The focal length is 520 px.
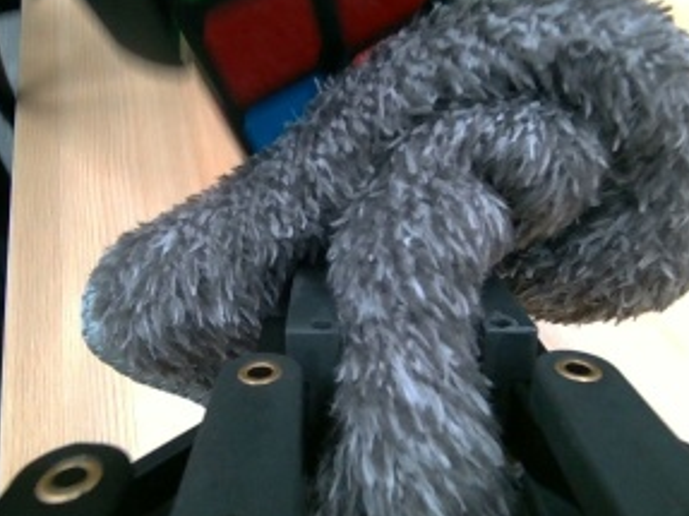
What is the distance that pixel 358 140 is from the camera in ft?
0.267

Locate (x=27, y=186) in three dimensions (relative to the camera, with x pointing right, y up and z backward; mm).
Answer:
(-141, 32, -230)

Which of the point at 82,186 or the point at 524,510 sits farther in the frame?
the point at 82,186

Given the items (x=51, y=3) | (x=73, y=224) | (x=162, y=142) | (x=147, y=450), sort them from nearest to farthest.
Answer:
(x=147, y=450), (x=73, y=224), (x=162, y=142), (x=51, y=3)

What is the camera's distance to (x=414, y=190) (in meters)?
0.077

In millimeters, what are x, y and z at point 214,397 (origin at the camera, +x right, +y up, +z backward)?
(-16, -17, -65)

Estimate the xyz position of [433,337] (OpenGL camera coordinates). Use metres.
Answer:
(0.012, -0.011, -0.070)

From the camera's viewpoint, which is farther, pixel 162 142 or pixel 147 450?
pixel 162 142

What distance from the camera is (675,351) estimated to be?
170mm

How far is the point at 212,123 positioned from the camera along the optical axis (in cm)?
24.4

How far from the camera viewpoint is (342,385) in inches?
2.84

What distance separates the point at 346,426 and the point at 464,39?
5.9 centimetres

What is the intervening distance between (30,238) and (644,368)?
23.5 cm

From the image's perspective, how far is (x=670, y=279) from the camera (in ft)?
0.276

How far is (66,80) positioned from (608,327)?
0.278 m

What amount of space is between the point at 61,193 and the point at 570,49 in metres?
0.218

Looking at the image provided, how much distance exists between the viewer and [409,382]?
6.8cm

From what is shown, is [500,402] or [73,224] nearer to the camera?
[500,402]

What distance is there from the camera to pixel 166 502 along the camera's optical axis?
0.067 metres

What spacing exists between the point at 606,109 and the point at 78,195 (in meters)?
0.215

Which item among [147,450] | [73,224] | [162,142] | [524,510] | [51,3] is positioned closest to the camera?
[524,510]

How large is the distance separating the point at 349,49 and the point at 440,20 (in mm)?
15

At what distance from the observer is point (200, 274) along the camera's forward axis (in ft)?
0.282
